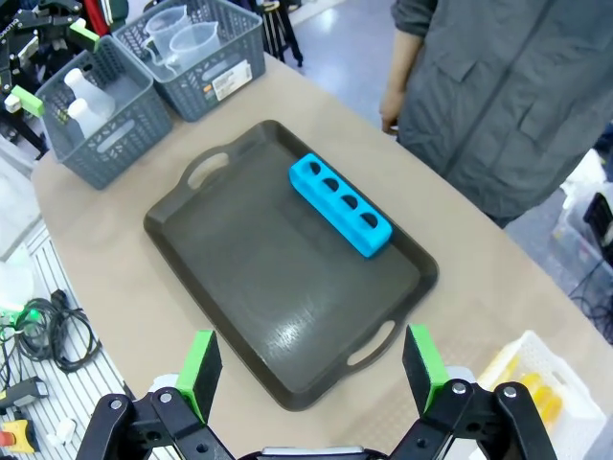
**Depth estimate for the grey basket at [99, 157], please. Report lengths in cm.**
53 cm

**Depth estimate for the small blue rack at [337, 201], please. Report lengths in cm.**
47 cm

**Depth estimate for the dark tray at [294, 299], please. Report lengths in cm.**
49 cm

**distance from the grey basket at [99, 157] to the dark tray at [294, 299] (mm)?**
424 mm

